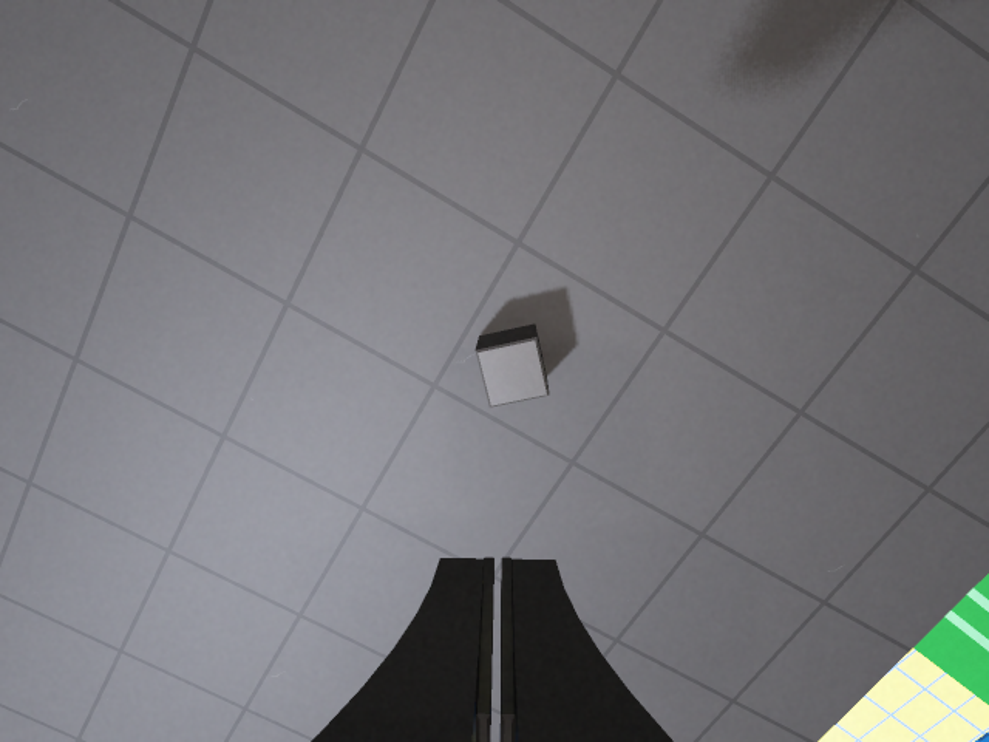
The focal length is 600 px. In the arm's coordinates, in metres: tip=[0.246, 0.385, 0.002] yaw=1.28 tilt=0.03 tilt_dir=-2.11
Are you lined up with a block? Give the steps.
Block: pixel (512, 365)
Spot straight below the gripper: (508, 374)
Error right in the picture ≈ 0.001 m
Error up in the picture ≈ 0.003 m
Picture right, in the arm's axes = (cos(yaw), sin(yaw)) = (cos(1.28), sin(1.28)) = (0.287, 0.958)
Picture up, in the arm's axes = (-sin(yaw), cos(yaw)) = (-0.958, 0.287)
Move = error right × picture right + error up × picture up = 0.001 × (0.287, 0.958) + 0.003 × (-0.958, 0.287) = (-0.003, 0.002) m
New position = tip + move = (0.246, 0.385) + (-0.003, 0.002) = (0.243, 0.387) m
Distance to move = √((-0.003)² + 0.002²) = 0.004 m
Lined up (within 0.02 m)? 0.004 < 0.02, so yes
